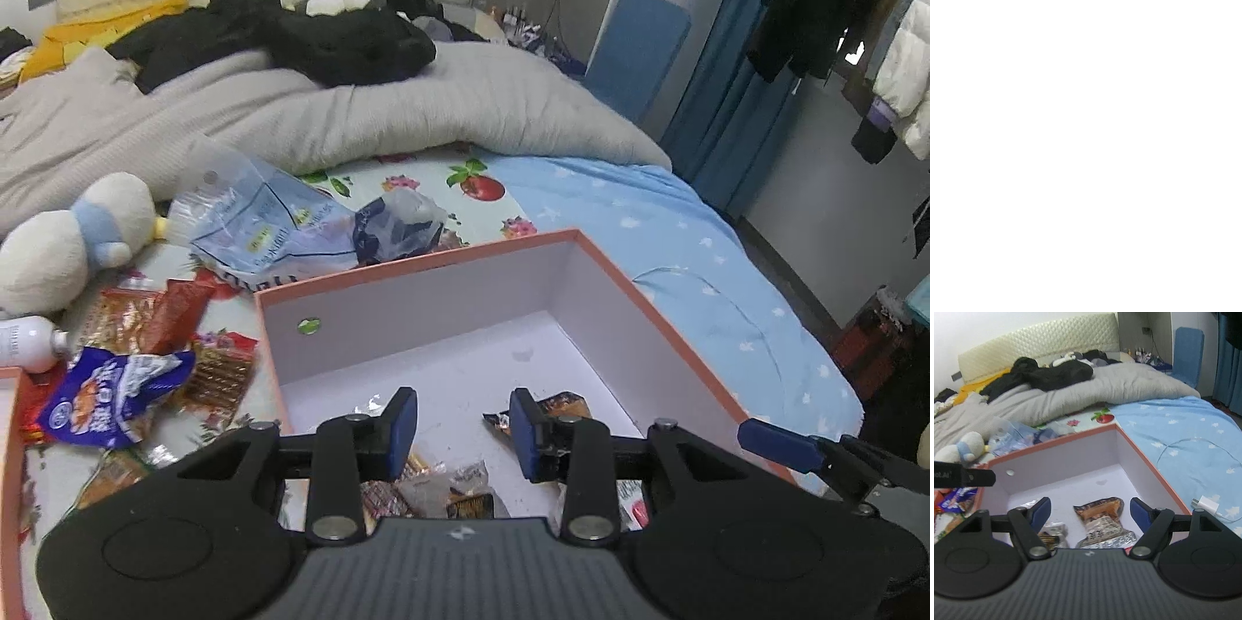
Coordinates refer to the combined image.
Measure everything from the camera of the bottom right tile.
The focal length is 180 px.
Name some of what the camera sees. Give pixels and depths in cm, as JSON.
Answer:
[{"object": "orange-and-white shrimp snack packet", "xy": [1102, 520], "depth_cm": 27.7}, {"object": "blue star-print sheet", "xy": [1194, 444], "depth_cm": 45.6}]

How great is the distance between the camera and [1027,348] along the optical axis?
1.471 meters

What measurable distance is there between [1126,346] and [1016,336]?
1.207 m

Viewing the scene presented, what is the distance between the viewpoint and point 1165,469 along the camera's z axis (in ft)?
1.344

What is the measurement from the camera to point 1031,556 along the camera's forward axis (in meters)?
0.055

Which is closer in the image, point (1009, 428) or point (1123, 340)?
point (1009, 428)

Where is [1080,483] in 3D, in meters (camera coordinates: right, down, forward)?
(-0.017, 0.042, 0.424)

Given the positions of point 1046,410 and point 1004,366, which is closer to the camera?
point 1046,410

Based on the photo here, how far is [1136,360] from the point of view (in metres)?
1.613

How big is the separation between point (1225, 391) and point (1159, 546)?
2.345 m

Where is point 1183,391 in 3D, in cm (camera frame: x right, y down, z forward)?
(43.2, -33.4, 66.6)

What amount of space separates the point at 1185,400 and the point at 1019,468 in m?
0.702

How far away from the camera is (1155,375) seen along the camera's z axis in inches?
29.12

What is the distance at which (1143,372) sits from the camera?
780mm

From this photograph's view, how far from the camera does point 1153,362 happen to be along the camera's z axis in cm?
151.7

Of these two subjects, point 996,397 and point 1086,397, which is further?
point 996,397

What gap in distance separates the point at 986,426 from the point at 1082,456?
0.448 m

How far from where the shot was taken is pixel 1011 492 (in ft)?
1.396
